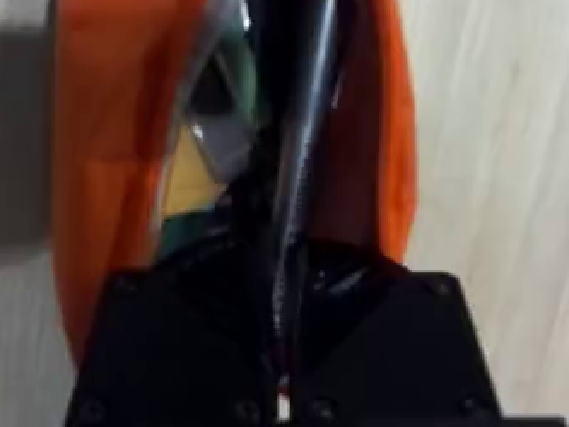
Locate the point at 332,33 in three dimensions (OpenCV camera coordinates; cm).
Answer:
(1.5, -5.5, 18.9)

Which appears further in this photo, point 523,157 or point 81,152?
point 523,157

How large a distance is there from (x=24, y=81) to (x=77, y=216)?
0.071 m

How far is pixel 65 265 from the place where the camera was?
17.8 cm

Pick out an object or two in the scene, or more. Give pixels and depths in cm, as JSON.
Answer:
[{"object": "dark slim pen", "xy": [305, 99], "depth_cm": 19.2}, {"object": "bag", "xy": [108, 118], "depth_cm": 16.9}]

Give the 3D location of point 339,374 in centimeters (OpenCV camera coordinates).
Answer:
(1.1, 3.2, 12.5)

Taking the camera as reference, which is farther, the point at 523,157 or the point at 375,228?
the point at 523,157

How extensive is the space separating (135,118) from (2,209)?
0.081 m

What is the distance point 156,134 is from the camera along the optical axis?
0.596 ft

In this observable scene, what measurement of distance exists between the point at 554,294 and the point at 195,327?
300mm

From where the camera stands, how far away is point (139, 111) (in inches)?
6.97

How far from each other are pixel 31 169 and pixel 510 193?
0.792 feet

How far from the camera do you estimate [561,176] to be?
1.161ft

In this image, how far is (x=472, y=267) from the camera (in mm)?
340

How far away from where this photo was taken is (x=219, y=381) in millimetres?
123

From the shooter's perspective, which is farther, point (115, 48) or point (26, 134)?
point (26, 134)

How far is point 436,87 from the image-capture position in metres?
0.299

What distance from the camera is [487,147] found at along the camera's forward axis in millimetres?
324
